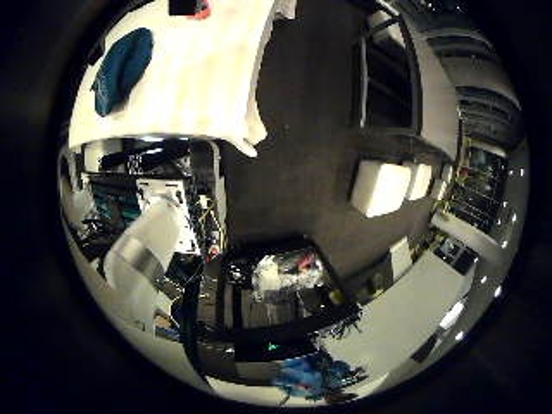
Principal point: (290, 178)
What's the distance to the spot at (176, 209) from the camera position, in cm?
approx. 19.9 centimeters
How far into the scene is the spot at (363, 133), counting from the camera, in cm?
approx. 119.1 centimeters
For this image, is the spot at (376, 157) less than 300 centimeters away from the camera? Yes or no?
yes
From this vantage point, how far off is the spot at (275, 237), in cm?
approx. 113.9 centimeters
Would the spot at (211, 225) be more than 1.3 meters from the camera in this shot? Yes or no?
no
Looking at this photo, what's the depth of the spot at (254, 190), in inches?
approx. 38.4 inches
